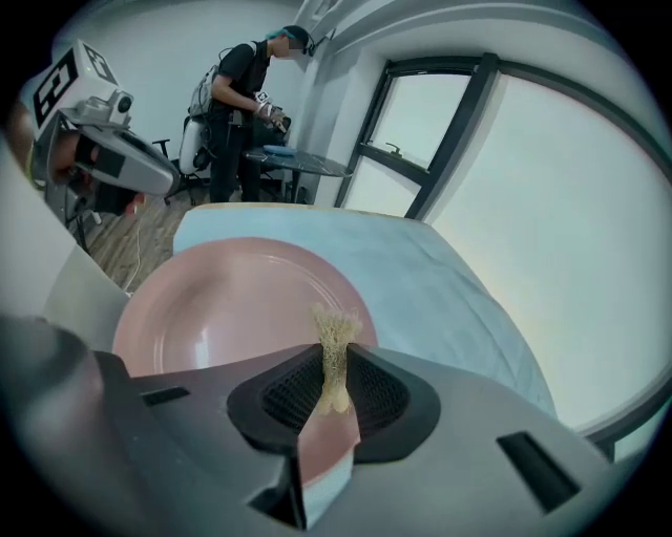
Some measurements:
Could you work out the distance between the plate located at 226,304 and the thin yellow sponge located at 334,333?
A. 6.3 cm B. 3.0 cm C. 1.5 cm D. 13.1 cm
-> D
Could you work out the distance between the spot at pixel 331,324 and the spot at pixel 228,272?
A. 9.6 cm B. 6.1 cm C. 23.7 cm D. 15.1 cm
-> D
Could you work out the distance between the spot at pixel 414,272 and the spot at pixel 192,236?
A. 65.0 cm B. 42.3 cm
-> B
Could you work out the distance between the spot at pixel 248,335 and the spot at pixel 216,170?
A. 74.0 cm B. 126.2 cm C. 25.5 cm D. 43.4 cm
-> B
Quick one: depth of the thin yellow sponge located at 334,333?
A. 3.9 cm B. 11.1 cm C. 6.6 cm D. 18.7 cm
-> B
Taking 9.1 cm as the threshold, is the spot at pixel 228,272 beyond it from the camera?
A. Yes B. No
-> A
